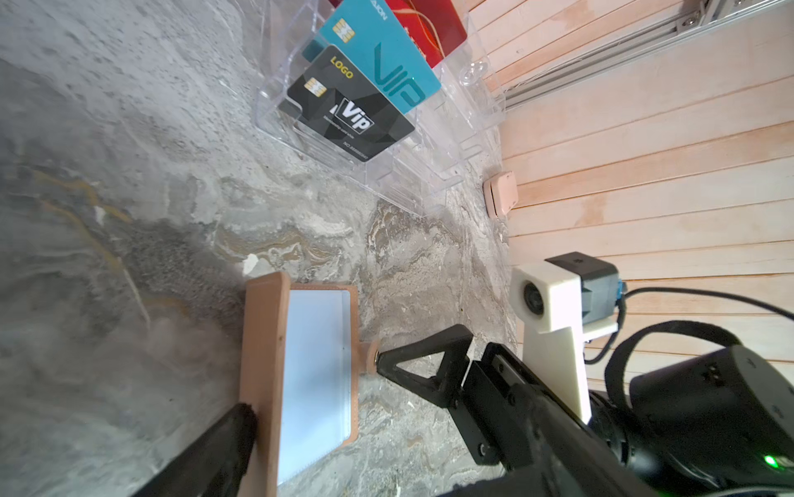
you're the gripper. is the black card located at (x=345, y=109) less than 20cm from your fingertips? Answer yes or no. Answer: yes
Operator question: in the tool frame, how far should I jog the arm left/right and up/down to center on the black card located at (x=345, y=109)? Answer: 2.9cm left / 8.5cm up
